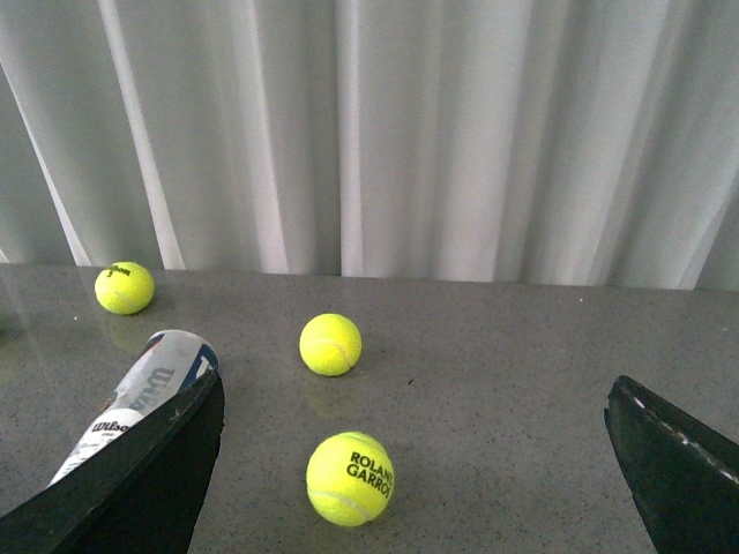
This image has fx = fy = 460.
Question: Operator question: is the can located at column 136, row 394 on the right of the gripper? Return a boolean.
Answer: False

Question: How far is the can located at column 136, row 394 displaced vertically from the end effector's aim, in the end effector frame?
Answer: 20.6 centimeters down

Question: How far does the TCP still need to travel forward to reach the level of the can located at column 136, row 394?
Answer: Approximately 21.1 centimeters

